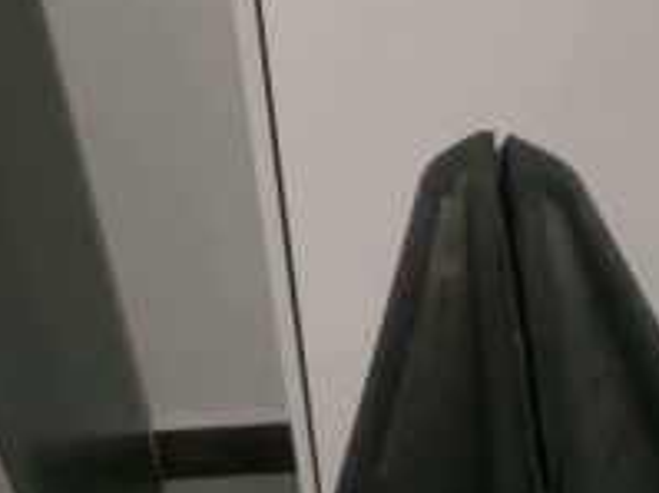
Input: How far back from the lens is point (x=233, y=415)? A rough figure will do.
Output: The camera is 105 centimetres from point (x=233, y=415).
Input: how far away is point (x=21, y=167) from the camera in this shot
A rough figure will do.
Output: Roughly 71 centimetres from the viewpoint.
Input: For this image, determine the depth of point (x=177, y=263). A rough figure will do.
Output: Somewhere near 92 centimetres.
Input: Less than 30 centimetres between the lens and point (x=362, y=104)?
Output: Nope.
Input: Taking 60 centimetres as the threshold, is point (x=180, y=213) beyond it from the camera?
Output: Yep.
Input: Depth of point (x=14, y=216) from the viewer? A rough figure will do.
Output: The camera is 70 centimetres from point (x=14, y=216).
